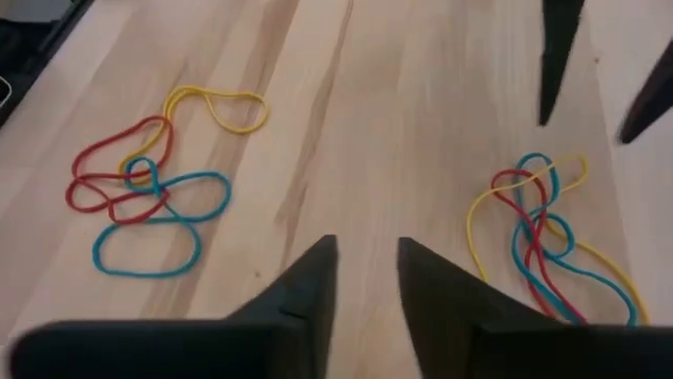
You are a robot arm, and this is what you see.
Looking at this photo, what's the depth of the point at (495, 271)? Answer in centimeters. Maybe 18.7 centimeters.
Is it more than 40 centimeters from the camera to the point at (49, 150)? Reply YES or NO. NO
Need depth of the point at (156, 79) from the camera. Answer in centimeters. Around 25.7 centimeters.
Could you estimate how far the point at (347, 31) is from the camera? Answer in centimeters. Maybe 27.1 centimeters.
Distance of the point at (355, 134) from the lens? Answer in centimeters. Roughly 22.9 centimeters from the viewpoint.
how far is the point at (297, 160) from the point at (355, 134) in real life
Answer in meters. Around 0.043 meters, point to point.
